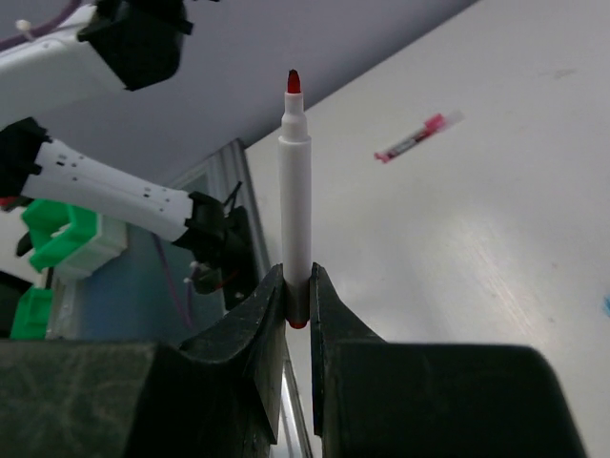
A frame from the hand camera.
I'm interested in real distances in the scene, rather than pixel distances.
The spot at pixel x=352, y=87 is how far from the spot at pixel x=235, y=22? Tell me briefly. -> That's roughly 24.4 centimetres.
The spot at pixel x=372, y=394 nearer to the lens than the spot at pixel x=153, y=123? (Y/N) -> Y
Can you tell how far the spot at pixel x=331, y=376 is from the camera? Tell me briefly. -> It's about 3.2 centimetres away.
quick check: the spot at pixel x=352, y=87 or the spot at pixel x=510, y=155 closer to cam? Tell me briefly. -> The spot at pixel x=510, y=155 is nearer.
